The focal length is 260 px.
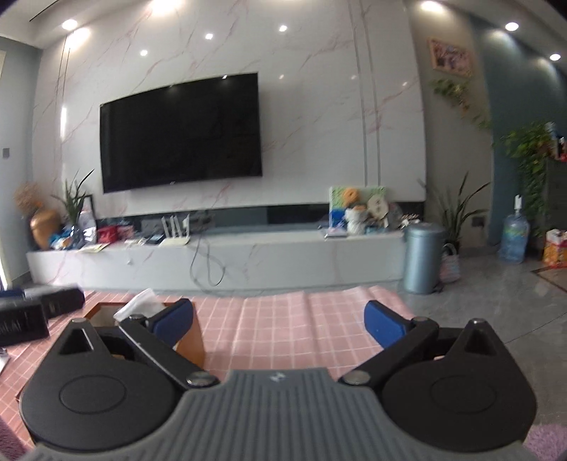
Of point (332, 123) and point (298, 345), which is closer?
point (298, 345)

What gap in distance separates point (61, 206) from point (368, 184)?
8.316 ft

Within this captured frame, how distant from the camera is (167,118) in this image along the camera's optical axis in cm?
149.5

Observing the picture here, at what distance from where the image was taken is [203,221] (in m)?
1.76

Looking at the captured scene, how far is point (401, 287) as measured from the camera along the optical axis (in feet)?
5.05

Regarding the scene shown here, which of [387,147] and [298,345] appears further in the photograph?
[387,147]

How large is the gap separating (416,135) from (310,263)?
1.19m

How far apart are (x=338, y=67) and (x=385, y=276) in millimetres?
1440

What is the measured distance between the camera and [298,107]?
5.191 feet

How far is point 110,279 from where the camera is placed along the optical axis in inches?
64.42

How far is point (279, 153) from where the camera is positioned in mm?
1668

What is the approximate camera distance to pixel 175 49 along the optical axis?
1.43 metres

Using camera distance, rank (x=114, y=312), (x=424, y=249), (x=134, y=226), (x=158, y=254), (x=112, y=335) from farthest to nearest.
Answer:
1. (x=134, y=226)
2. (x=158, y=254)
3. (x=424, y=249)
4. (x=114, y=312)
5. (x=112, y=335)

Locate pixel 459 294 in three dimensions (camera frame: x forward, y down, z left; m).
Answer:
(1.336, 0.330, -1.091)

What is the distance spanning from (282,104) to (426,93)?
1093 millimetres

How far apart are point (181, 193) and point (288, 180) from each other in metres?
0.74

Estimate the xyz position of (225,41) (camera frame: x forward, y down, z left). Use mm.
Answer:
(1431, -1375, 379)

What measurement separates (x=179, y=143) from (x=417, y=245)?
1.58 metres

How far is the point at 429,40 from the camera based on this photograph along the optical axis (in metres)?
1.40

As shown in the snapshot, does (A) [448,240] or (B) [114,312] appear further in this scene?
(A) [448,240]

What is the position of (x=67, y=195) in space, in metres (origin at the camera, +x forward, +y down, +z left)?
(1.550, -0.345, 1.653)

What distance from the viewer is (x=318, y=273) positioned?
1615 mm

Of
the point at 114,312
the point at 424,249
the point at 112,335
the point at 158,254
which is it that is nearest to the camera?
the point at 112,335
